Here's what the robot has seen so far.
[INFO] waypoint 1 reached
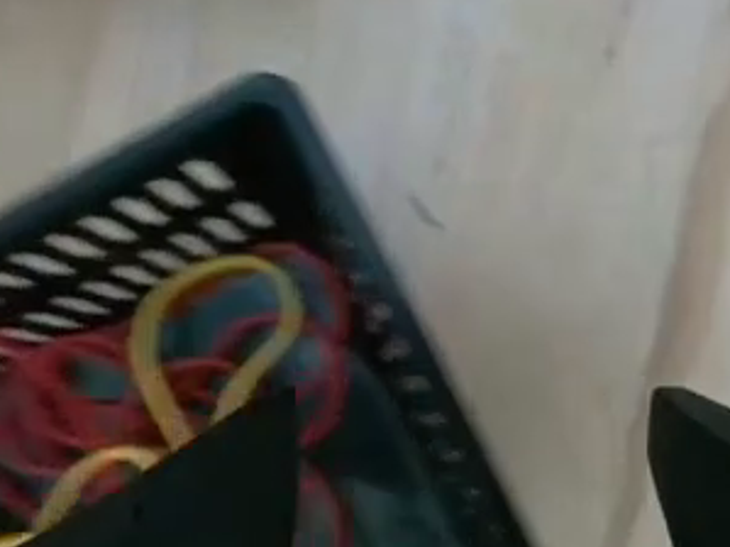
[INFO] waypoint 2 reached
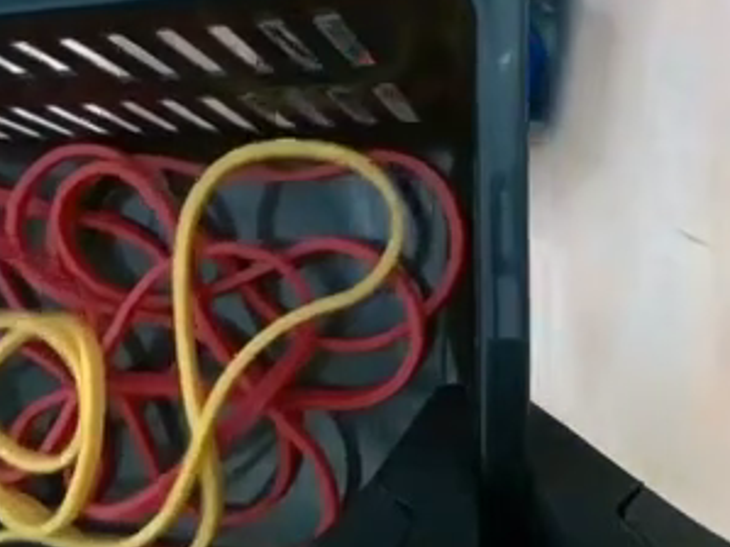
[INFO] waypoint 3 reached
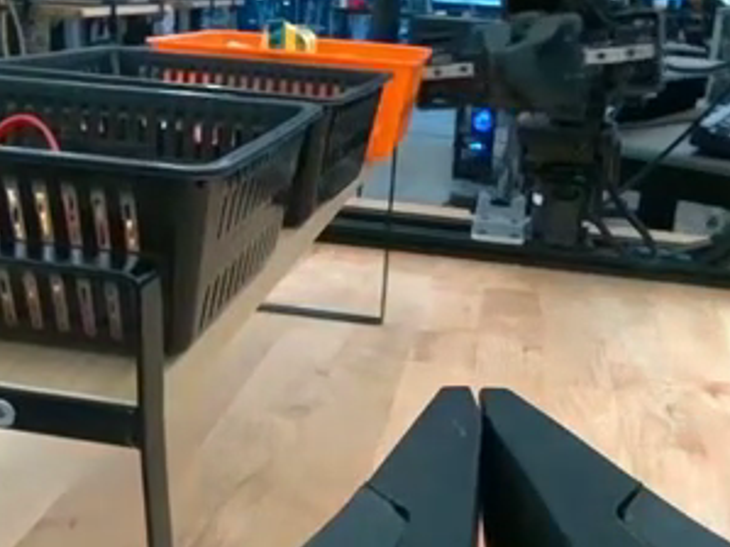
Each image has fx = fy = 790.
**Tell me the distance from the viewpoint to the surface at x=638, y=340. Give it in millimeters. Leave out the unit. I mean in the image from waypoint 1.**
177

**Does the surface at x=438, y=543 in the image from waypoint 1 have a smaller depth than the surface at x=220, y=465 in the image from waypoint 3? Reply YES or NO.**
YES.

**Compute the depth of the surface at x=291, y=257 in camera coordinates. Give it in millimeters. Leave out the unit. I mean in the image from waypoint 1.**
174

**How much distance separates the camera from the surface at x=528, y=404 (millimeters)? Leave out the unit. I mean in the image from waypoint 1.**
180

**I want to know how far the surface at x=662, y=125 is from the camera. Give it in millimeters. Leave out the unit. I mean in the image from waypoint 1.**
179

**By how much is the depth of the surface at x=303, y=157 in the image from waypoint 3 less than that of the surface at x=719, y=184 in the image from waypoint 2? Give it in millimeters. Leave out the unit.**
67

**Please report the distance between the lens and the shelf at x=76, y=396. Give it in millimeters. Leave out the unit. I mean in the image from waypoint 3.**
190

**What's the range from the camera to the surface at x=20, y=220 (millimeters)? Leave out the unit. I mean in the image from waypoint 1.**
134

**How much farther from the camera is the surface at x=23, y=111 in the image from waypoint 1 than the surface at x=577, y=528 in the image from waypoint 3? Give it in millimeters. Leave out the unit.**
132

